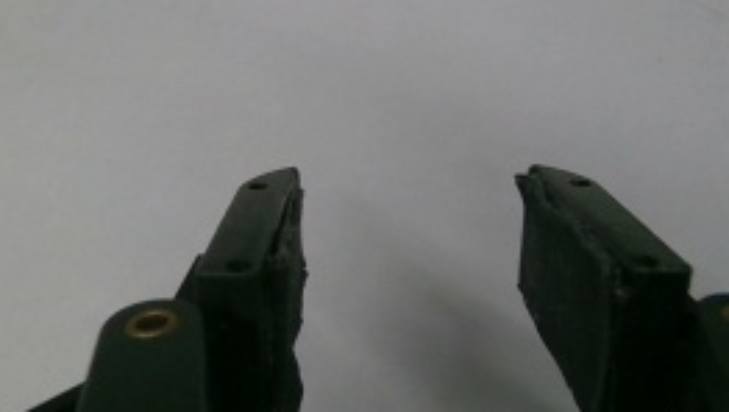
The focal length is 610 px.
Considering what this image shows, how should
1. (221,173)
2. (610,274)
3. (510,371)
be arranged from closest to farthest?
(610,274) → (510,371) → (221,173)

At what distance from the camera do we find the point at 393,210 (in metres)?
0.142

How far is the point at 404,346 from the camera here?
0.425 feet

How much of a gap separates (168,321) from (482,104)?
106mm

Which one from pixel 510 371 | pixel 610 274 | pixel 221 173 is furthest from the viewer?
pixel 221 173

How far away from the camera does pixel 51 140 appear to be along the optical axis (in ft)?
0.504

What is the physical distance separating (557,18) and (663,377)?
116mm

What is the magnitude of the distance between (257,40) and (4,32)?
0.074 m

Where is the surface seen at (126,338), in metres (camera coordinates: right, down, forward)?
(-0.026, 0.014, 0.066)

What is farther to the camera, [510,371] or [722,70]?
[722,70]

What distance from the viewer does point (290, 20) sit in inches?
6.52

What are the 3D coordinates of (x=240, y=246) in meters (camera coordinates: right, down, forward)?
(-0.016, 0.005, 0.076)

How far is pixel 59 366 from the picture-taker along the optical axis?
0.131 m

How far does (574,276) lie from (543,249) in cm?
1.1

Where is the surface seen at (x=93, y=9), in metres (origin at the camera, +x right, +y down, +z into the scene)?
(-0.078, -0.057, 0.170)

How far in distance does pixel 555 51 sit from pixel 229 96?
0.086 meters

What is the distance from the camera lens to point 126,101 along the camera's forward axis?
0.157 metres

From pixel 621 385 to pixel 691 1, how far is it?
0.435 feet

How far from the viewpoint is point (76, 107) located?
0.157m

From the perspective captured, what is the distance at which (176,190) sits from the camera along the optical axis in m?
0.146

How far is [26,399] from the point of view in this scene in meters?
0.126

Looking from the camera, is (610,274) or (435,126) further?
(435,126)

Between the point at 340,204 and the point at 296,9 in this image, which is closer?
the point at 340,204
